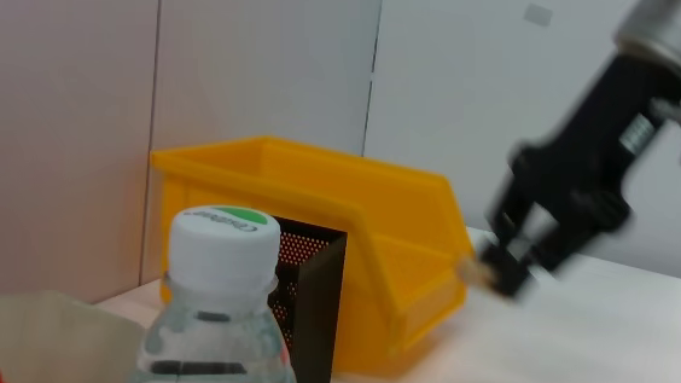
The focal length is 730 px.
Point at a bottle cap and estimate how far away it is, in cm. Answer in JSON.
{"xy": [223, 247], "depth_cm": 20.3}
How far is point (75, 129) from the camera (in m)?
0.513
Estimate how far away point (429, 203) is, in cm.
58.6
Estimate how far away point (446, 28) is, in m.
0.912
